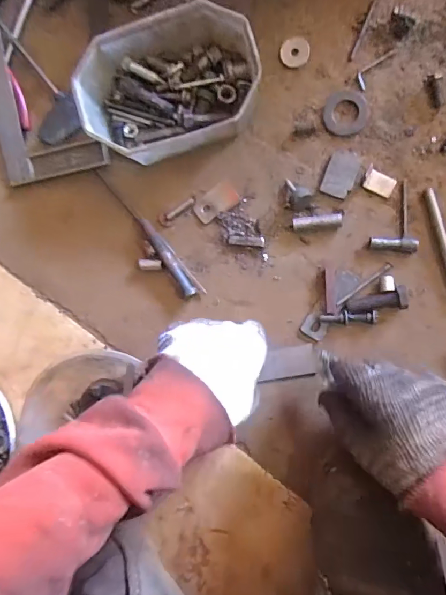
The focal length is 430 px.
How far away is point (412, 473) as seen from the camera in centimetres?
32.1

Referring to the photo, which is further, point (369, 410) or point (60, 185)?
point (60, 185)

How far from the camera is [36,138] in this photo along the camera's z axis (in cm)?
48.4

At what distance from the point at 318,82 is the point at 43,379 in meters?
0.41

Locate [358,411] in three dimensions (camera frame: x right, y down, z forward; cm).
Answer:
(11.2, 9.4, 34.9)

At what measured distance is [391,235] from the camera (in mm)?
442

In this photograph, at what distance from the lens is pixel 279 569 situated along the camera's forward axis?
1.489 ft

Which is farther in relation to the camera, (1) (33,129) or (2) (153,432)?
(1) (33,129)

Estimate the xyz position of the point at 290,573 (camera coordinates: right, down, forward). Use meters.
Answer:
(0.072, 0.295, 0.452)

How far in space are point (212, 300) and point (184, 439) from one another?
185 millimetres

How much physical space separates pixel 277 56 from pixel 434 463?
40.7 centimetres

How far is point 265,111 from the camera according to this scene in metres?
0.45

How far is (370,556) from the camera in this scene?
38.0 centimetres

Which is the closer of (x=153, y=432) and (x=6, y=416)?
(x=153, y=432)

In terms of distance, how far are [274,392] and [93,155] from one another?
0.32 m

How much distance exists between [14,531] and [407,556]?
1.082 ft

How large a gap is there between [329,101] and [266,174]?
98 millimetres

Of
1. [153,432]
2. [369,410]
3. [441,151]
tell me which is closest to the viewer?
[153,432]

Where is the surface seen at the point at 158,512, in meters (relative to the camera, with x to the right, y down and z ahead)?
(-0.072, 0.240, 0.477)

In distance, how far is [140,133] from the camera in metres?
0.47

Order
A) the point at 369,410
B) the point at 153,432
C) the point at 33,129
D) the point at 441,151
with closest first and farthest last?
the point at 153,432 < the point at 369,410 < the point at 441,151 < the point at 33,129

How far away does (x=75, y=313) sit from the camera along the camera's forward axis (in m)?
0.49

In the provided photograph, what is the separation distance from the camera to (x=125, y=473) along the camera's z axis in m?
0.28
